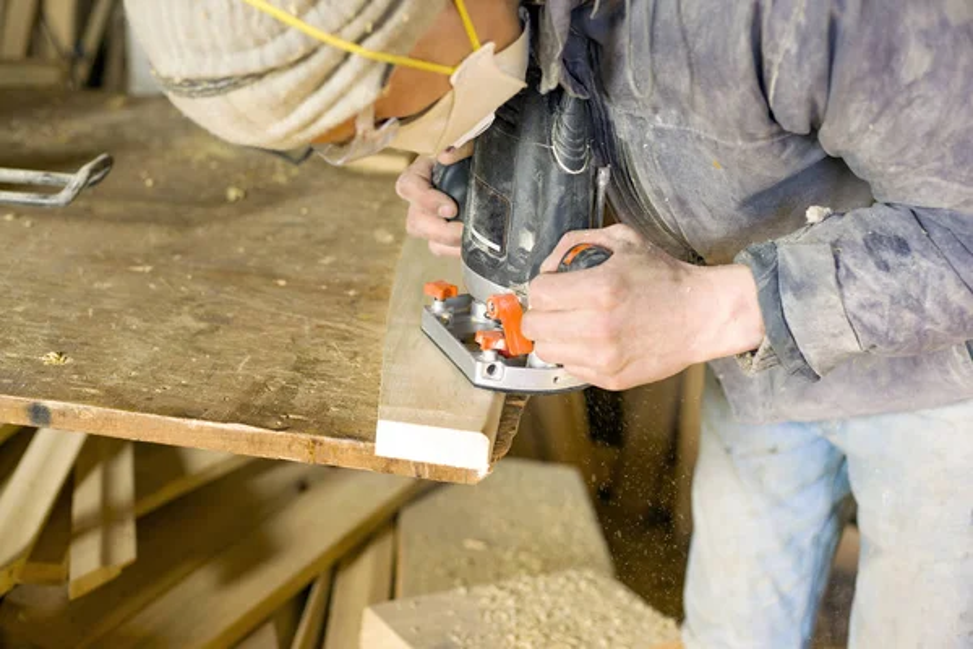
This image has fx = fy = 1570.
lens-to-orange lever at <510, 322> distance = 1.26m.
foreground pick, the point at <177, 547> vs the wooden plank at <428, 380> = The wooden plank at <428, 380>.
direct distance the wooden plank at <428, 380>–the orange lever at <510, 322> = 0.09m.
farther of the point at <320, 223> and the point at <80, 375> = The point at <320, 223>.
